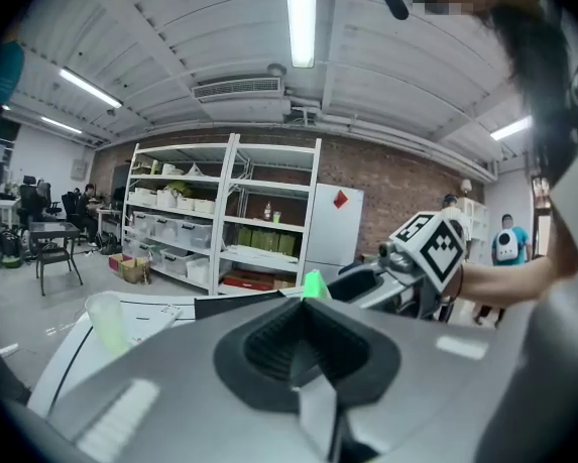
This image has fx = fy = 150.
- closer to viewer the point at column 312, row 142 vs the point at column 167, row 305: The point at column 167, row 305.
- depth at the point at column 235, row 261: 7.3 ft.
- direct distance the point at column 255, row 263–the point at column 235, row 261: 2.4 ft.
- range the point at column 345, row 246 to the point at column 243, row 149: 5.4 ft.
